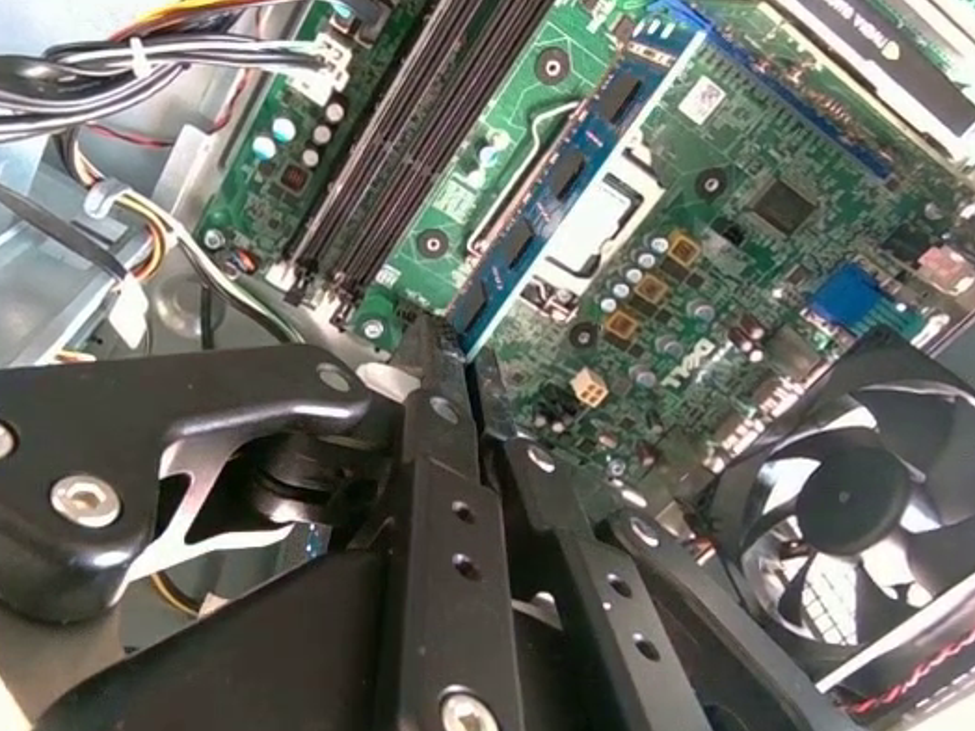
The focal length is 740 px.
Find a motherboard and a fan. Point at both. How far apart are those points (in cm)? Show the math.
Motherboard: pixel (659, 198), depth ≈ 27.6 cm
Fan: pixel (853, 512), depth ≈ 22.5 cm
Difference in the image plane ≈ 11.9 cm
Depth difference = 27.6 - 22.5 = 5.1 cm
Distance = √(difference in the image plane² + depth difference²) = √(11.9² + 5.1²) = 12.9 cm
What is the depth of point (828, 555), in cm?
22.8
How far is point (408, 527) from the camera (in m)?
0.089
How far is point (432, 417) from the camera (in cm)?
12.3
